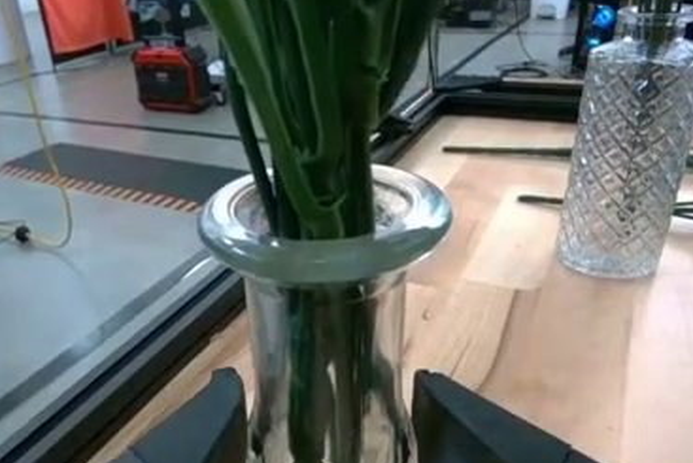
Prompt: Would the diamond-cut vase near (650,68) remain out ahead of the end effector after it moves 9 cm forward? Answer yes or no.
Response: yes

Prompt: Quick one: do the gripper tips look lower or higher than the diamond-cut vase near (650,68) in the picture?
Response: lower

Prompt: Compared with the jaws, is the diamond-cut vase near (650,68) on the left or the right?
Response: right

